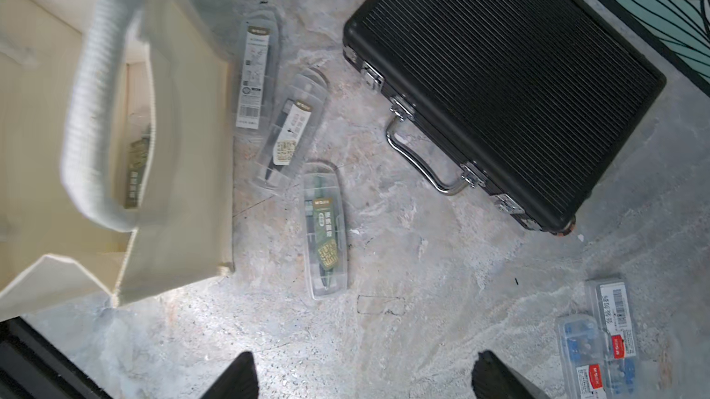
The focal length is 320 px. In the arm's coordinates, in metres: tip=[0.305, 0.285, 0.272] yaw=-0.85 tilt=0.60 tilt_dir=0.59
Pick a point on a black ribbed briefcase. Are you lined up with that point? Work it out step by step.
Black ribbed briefcase: pixel (505, 70)
Spot straight below the gripper: (338, 270)
Gap right in the picture ≈ 0.177 m
Gap up in the picture ≈ 0.206 m
Picture right, in the arm's axes = (cos(yaw), sin(yaw)) = (cos(-0.85), sin(-0.85)) = (0.660, -0.751)
Picture up, in the arm's axes = (-sin(yaw), cos(yaw)) = (0.751, 0.660)
Move = gap right · picture right + gap up · picture up = 0.177 · (0.660, -0.751) + 0.206 · (0.751, 0.660) = (0.272, 0.003) m
Target = tip + move = (0.305, 0.285) + (0.272, 0.003) = (0.577, 0.288) m
Distance to move = √(0.272² + 0.003²) = 0.272 m
Lined up (within 0.02 m)? 0.272 ≥ 0.02, so no
